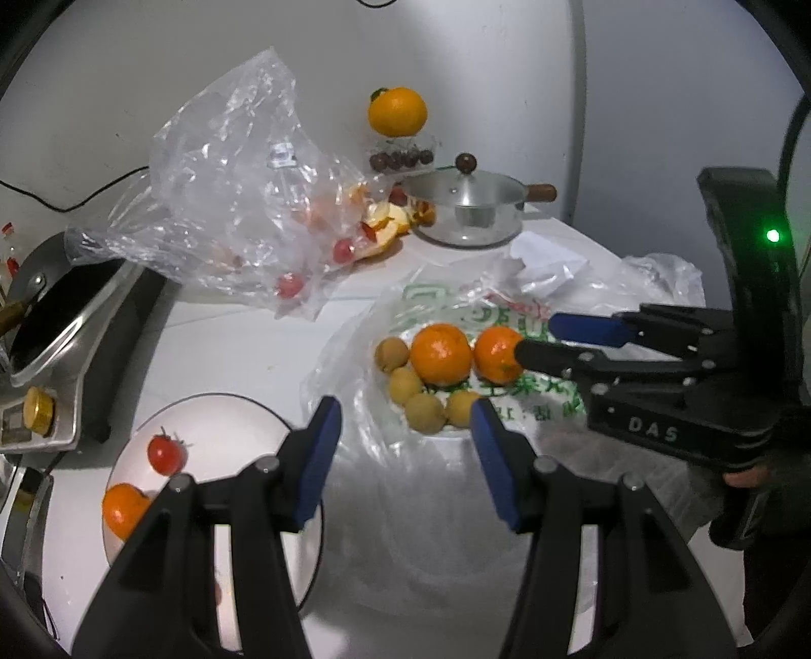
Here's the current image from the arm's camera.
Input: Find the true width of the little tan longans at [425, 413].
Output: Approximately 1.0 in
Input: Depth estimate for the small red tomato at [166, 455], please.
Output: Approximately 6.1 in
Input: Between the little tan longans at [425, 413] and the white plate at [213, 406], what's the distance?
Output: Approximately 5.8 in
